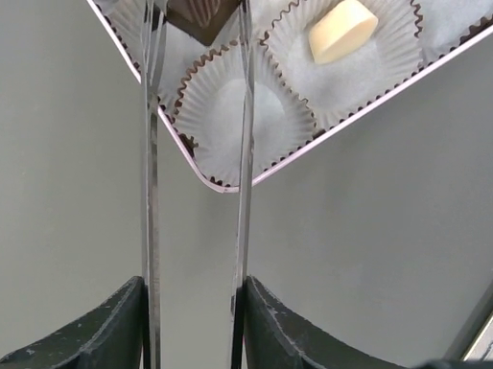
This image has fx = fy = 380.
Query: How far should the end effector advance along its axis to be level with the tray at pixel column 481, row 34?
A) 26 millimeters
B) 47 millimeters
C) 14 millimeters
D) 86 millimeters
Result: D
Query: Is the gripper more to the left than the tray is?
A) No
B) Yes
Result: B
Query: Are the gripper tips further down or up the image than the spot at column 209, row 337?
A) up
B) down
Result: A
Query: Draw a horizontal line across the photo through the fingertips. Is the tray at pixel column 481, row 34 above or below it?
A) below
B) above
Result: B
